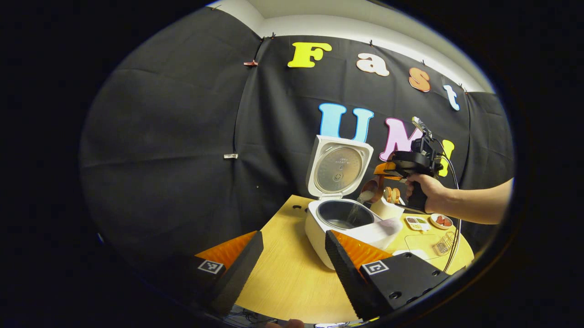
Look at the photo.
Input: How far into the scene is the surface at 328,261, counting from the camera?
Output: about 31.5 cm
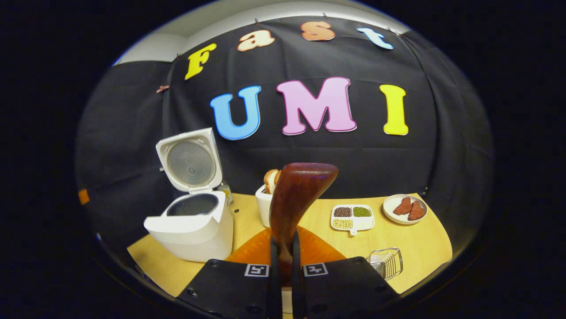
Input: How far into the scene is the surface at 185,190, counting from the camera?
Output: about 48.4 cm
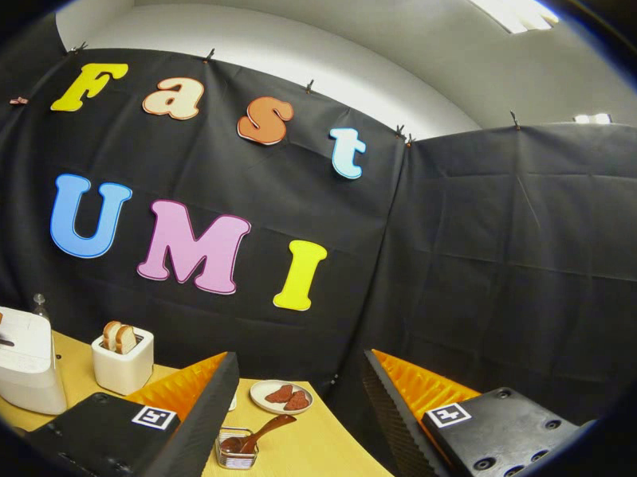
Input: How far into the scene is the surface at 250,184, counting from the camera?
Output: about 89.1 cm
